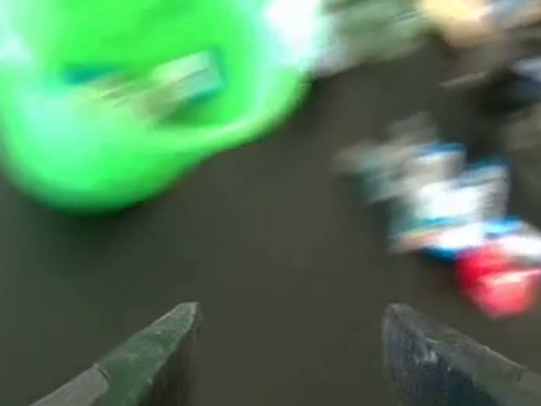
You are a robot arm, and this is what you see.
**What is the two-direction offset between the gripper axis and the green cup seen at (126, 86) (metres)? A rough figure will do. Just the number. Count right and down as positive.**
[-0.10, -0.04]

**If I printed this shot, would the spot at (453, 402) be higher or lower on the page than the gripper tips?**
lower

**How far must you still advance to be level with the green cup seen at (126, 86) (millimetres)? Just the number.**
272

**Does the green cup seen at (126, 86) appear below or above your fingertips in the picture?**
above

